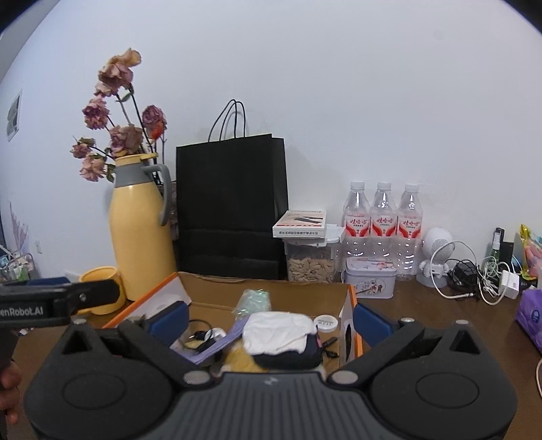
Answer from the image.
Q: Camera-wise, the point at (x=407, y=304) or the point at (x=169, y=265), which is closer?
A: the point at (x=407, y=304)
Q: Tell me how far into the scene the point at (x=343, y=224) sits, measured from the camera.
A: approx. 56.7 centimetres
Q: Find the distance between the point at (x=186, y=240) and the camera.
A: approx. 59.8 centimetres
